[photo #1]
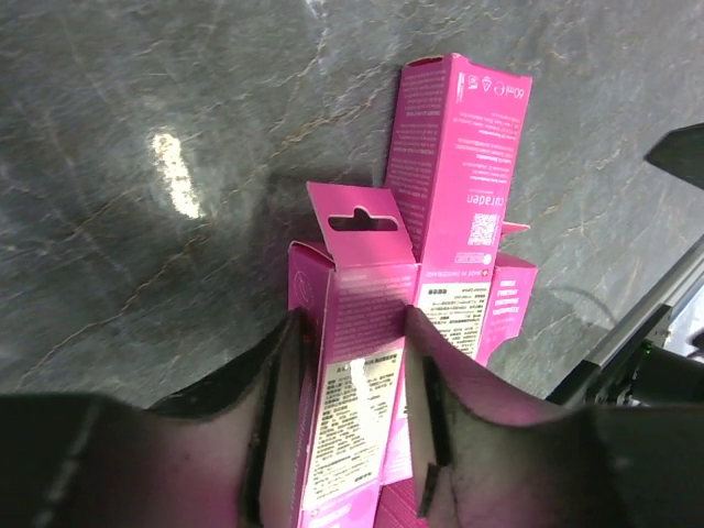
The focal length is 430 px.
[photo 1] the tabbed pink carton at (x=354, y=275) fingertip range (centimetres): 2.8
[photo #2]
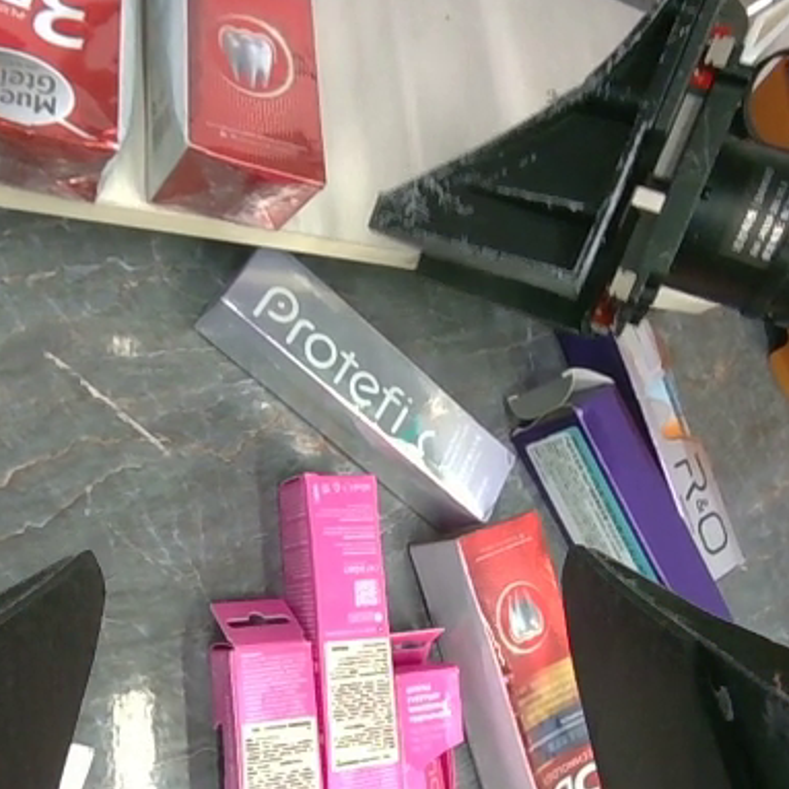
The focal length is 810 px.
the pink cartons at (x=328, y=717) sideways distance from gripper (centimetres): left: 0.3
